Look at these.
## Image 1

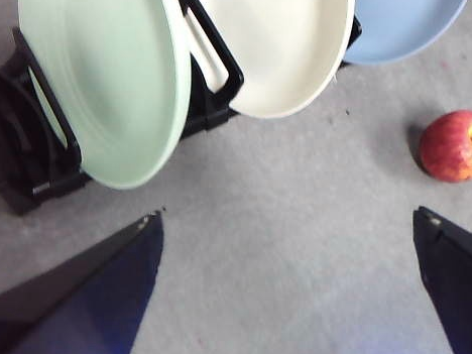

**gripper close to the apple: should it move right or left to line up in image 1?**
right

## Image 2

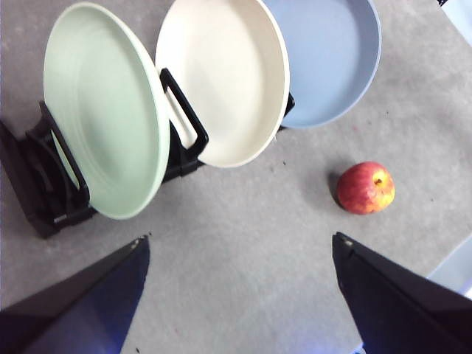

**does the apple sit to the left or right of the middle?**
right

